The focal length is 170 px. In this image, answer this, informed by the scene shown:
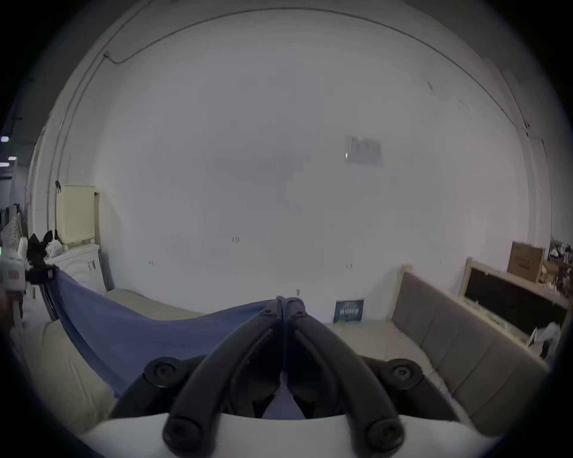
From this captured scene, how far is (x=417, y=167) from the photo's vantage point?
2.544 ft

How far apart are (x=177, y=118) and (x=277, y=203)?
0.904m

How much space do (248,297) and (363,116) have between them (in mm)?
1225

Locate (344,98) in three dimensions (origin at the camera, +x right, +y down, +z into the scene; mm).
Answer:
(334, -755, 752)

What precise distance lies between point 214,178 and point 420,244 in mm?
1260

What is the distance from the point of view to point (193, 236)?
878 millimetres

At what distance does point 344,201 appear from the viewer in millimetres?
822

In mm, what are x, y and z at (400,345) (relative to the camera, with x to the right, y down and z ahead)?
(540, 547, 556)

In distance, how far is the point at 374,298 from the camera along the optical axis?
2.862 feet

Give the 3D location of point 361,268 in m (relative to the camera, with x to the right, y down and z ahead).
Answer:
(0.408, 0.216, 0.856)

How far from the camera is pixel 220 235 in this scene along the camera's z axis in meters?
0.869

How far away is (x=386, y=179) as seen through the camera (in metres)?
0.797

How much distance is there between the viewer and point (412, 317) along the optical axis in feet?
2.024

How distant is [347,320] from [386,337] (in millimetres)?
270

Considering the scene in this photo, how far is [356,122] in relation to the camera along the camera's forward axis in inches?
30.25

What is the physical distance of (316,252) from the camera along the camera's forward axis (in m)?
0.857

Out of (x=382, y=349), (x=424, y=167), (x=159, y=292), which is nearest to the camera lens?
(x=382, y=349)

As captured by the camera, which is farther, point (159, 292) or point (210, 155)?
point (159, 292)

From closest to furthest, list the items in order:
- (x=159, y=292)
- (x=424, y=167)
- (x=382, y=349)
(x=382, y=349), (x=424, y=167), (x=159, y=292)

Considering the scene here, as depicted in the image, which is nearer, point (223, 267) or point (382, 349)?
point (382, 349)

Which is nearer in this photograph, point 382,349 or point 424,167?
point 382,349

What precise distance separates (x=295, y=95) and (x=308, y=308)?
1.214 meters

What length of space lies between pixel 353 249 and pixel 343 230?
0.381ft
